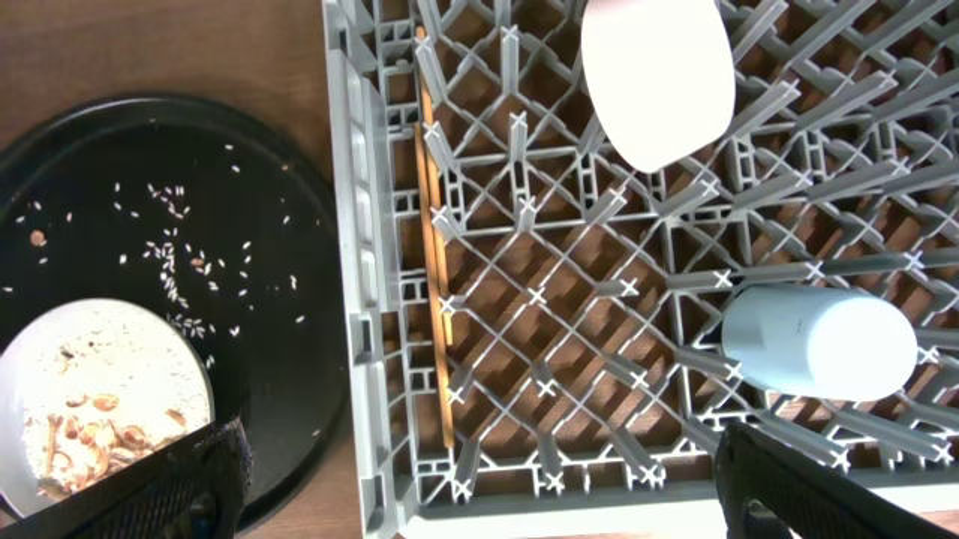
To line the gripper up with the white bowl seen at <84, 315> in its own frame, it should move 12.4 inches to the left and 4.9 inches down.
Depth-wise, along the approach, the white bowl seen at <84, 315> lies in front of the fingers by 10.3 inches.
